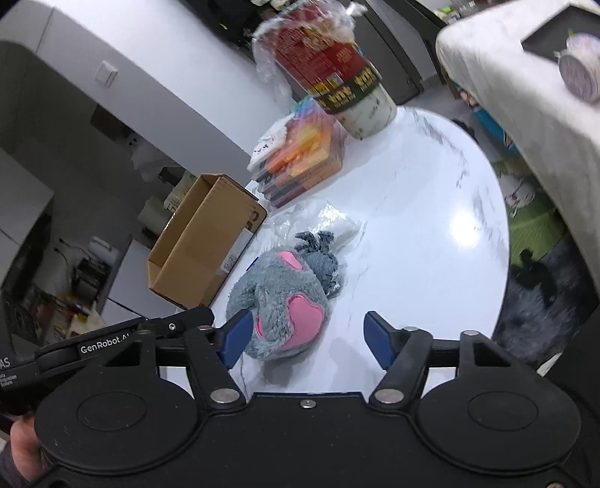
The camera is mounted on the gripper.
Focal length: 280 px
### Nearer to camera: pixel x=486, y=219, or pixel x=330, y=125?
pixel x=486, y=219

### For this image, determine the depth of pixel x=150, y=173. [m] Leave out the unit.
1.28

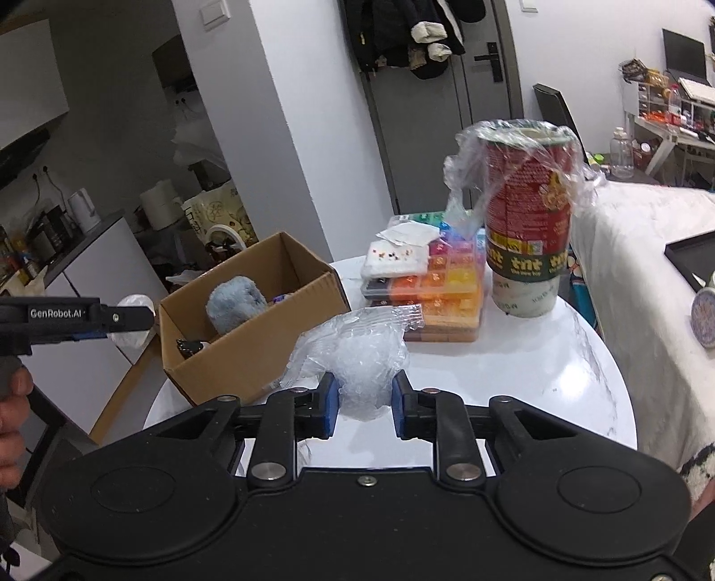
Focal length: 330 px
### Nearer to camera: pixel x=335, y=95, or pixel x=561, y=152?
pixel x=561, y=152

### For this image, determine the depth of pixel x=403, y=292. [m] Leave out the unit.
0.36

